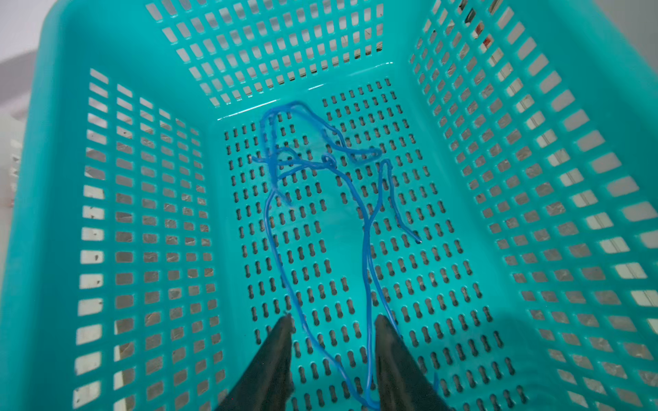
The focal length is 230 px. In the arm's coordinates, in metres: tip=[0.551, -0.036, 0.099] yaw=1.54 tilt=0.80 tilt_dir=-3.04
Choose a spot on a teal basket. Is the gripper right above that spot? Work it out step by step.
Teal basket: at (60, 149)
Where the gripper would land: (344, 307)
Error right in the image ≈ -0.127 m
Error up in the image ≈ 0.074 m
Image right, in the arm's axes = (cos(yaw), sin(yaw)) = (cos(1.54), sin(1.54)) = (0.031, 1.000)
Image up, in the arm's axes = (-sin(yaw), cos(yaw)) = (-1.000, 0.031)
Move = error right × image right + error up × image up = -0.127 × (0.031, 1.000) + 0.074 × (-1.000, 0.031) = (-0.078, -0.125) m
Goal = tip + move = (0.551, -0.036) + (-0.078, -0.125) = (0.473, -0.161) m
Length of the move = √((-0.078)² + (-0.125)²) = 0.147 m
Lined up (within 0.02 m)? 0.147 ≥ 0.02, so no
